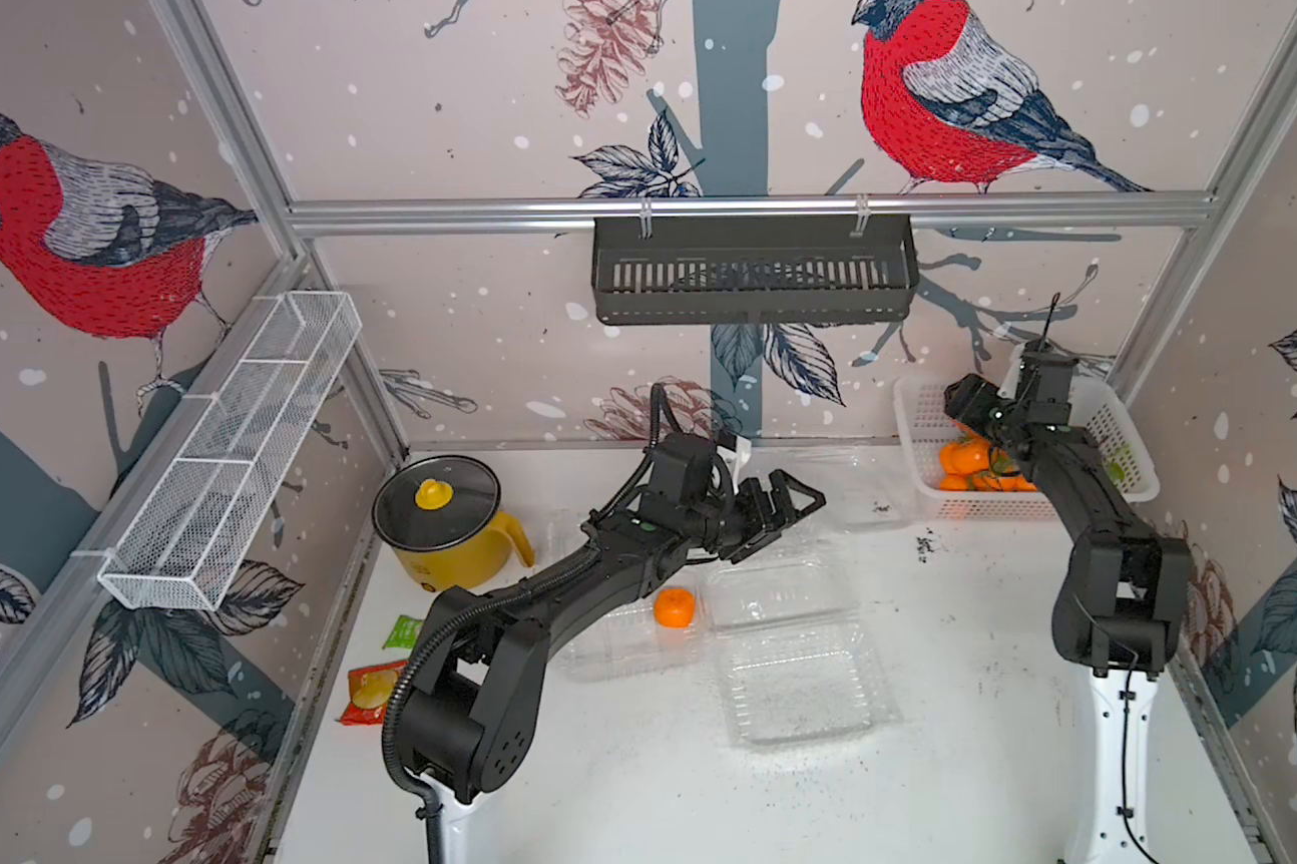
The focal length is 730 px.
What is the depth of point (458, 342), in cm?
112.8
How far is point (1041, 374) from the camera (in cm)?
87.5
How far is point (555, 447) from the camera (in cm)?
126.4
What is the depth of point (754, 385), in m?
1.21
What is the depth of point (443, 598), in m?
0.54
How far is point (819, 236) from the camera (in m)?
0.96
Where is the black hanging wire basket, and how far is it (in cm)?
(845, 267), 95.6 cm
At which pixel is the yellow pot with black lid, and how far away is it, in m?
(442, 518), 1.083 m
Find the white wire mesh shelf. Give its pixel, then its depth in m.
(307, 333), 0.944 m
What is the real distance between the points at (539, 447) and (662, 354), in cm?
28.2
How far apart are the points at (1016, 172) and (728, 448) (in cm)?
52.4
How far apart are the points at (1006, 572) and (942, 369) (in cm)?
34.6
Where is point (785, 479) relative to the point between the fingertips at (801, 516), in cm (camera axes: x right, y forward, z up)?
-2.8, -8.1, 4.3
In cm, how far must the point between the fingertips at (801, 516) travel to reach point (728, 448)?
12.4
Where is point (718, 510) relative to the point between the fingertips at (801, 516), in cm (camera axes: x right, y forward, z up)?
-10.4, -11.4, 0.8
